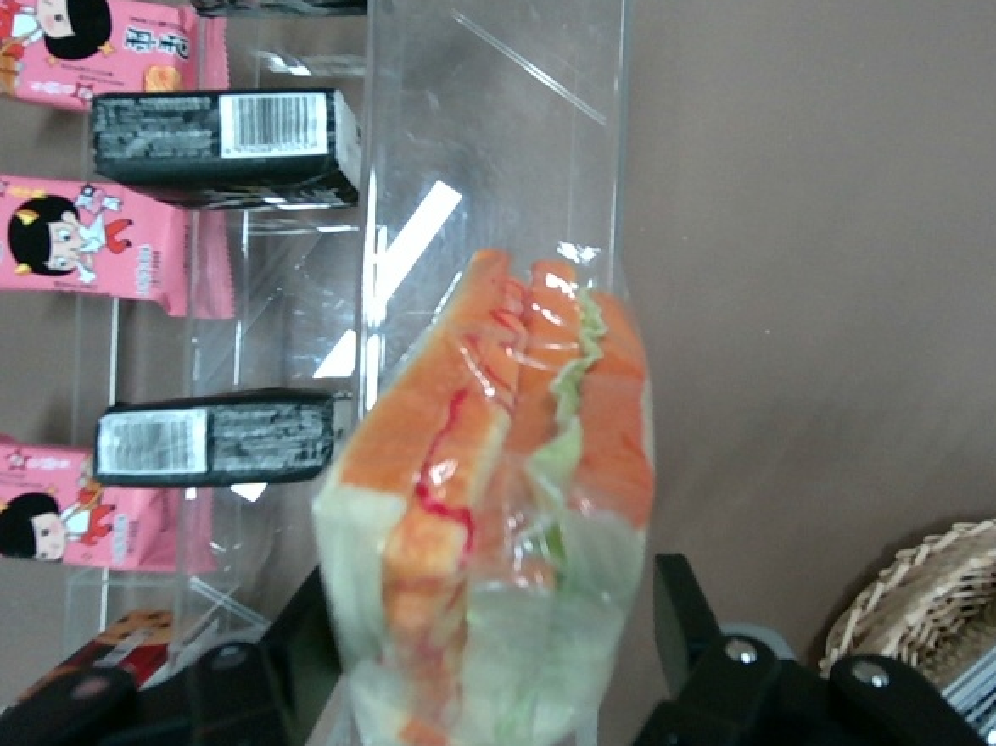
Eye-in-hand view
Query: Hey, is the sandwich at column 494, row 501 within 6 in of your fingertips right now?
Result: yes
